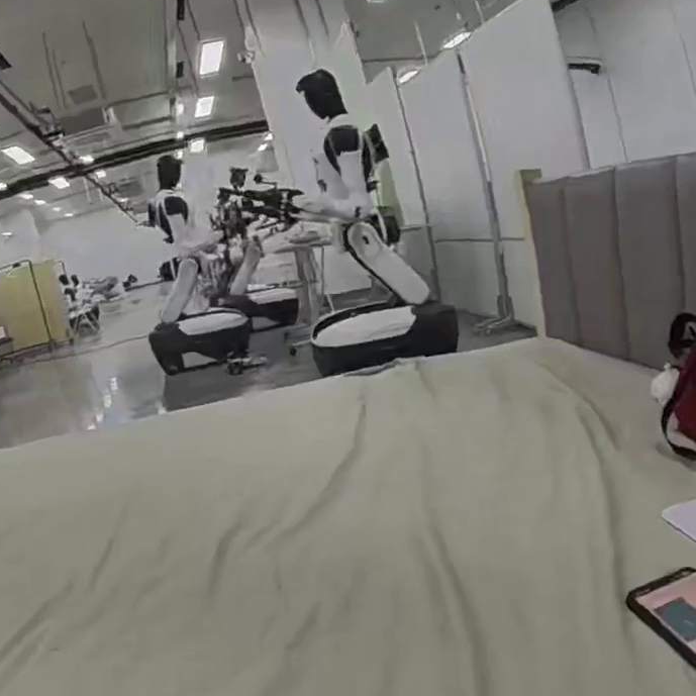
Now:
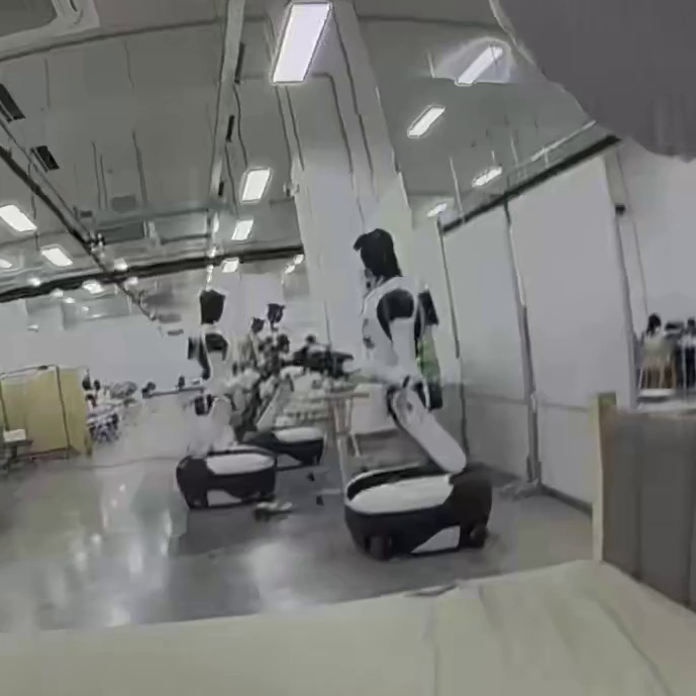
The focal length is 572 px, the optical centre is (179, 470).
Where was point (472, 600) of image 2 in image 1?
[408, 373]
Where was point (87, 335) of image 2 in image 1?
[62, 235]
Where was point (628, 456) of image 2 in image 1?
[554, 219]
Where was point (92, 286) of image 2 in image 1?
[59, 182]
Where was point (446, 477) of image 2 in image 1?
[409, 308]
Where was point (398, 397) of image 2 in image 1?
[354, 231]
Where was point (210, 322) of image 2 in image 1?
[169, 187]
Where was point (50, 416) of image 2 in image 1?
[27, 312]
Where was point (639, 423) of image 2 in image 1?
[561, 185]
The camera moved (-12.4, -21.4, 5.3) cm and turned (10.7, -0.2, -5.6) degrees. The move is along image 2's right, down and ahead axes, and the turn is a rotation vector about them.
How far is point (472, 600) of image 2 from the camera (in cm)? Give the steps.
Match in image 1: (408, 373)
Lens distortion: too large to triangulate
Estimated depth: about 105.8 cm
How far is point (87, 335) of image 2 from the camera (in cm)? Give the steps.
Match in image 1: (62, 235)
Lens distortion: too large to triangulate
Estimated depth: about 820.5 cm
